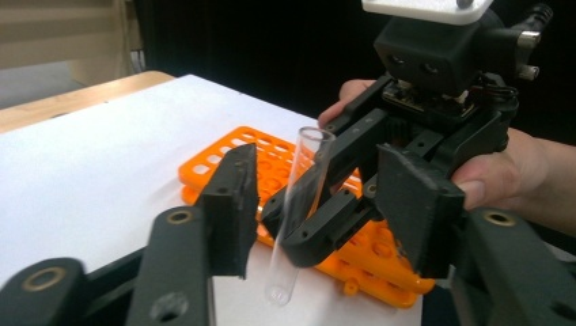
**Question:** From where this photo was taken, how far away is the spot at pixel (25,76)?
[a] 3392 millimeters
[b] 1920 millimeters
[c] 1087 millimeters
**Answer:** b

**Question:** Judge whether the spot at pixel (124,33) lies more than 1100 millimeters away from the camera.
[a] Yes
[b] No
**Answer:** a

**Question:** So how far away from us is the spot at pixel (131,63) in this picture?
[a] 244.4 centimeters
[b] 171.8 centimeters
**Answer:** b

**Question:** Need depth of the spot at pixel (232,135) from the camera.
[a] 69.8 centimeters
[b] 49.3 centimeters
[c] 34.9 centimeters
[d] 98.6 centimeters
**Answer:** c

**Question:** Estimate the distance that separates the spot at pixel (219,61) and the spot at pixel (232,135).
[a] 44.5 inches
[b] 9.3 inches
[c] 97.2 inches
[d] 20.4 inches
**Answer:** a

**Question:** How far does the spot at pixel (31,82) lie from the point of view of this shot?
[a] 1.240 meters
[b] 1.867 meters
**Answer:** b

